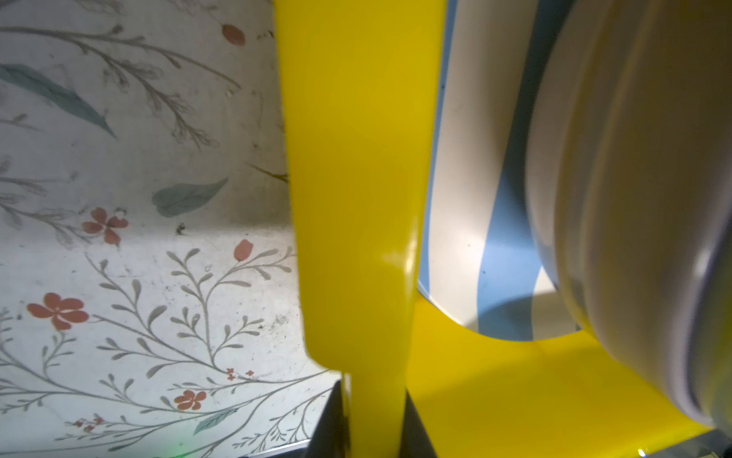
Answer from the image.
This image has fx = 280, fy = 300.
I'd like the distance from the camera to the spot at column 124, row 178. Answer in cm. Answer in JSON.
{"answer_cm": 11.5}

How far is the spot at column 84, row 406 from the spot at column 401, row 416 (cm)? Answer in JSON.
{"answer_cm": 18.4}

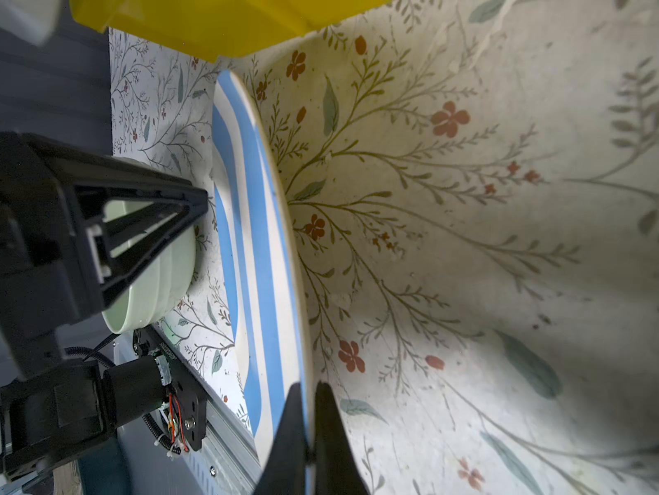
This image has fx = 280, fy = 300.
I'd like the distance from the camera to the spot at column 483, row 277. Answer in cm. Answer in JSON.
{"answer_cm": 11.6}

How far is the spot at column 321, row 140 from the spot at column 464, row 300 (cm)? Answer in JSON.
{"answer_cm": 10.9}

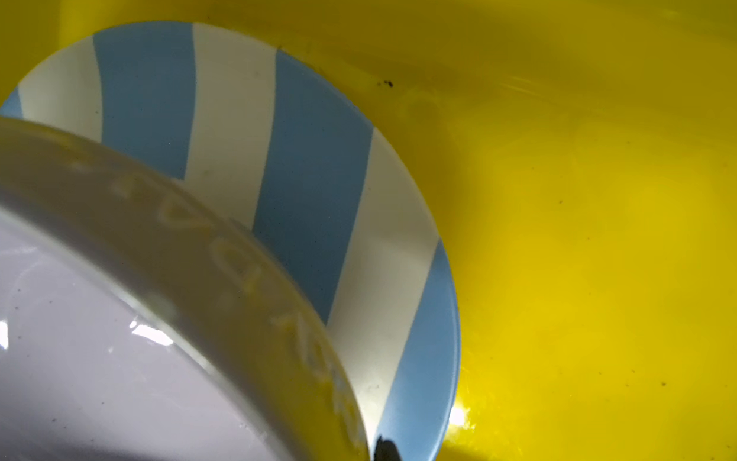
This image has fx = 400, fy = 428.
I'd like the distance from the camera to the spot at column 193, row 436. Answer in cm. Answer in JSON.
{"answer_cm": 11.5}

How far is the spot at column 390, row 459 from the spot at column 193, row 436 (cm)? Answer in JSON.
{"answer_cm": 6.5}

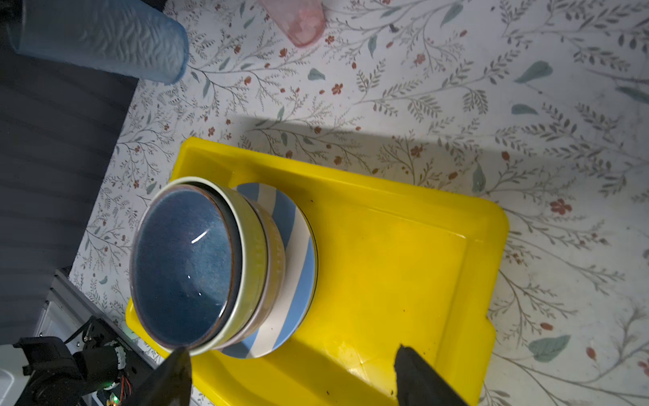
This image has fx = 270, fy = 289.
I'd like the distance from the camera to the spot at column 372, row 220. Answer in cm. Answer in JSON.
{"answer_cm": 33.0}

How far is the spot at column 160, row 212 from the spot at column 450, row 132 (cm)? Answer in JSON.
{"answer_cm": 32.8}

